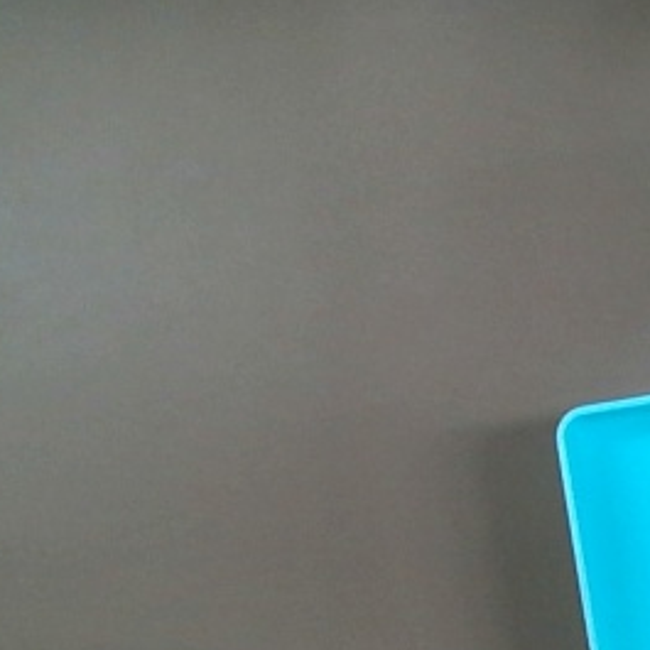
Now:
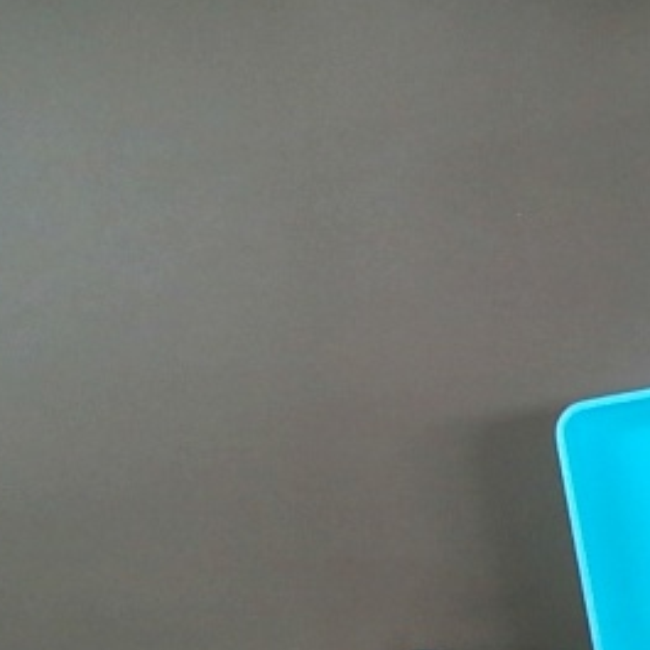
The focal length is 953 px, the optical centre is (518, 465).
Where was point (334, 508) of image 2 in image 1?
[344, 507]
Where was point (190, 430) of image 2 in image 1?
[209, 429]
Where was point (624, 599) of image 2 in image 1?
[619, 601]
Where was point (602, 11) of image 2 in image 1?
[609, 42]
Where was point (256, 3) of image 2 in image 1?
[284, 28]
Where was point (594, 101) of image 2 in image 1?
[601, 127]
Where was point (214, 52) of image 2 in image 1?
[243, 73]
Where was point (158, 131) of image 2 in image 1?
[188, 145]
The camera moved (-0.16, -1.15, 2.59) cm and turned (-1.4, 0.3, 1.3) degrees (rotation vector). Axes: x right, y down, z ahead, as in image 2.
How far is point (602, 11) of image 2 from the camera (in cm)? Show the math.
Same point in image 1: (609, 42)
Lens distortion: small
With the camera's turn undone = (609, 42) rotated by (1.4, -0.3, -1.3) degrees = (595, 12)
Disparity in x = 595 - 602 = -7 px, too small to triangulate
Depth by eye ~ 51.6 cm
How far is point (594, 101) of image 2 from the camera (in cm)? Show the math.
Same point in image 1: (601, 127)
Lens distortion: small
With the camera's turn undone = (601, 127) rotated by (1.4, -0.3, -1.3) degrees = (589, 99)
Disparity in x = 589 - 594 = -5 px, too small to triangulate
Depth by eye ~ 52.3 cm
